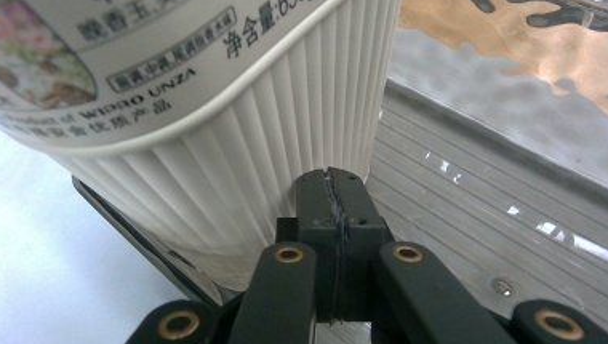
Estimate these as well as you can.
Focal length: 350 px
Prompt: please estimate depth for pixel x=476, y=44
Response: 15.8 cm

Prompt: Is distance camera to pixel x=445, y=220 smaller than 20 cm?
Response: yes

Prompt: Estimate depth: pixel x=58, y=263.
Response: 16.6 cm

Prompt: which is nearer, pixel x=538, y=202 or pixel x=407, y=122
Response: pixel x=538, y=202

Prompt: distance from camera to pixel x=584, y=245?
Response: 15.6 cm

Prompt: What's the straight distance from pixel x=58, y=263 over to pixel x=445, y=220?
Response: 18.8 cm

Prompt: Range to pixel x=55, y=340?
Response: 14.9 cm

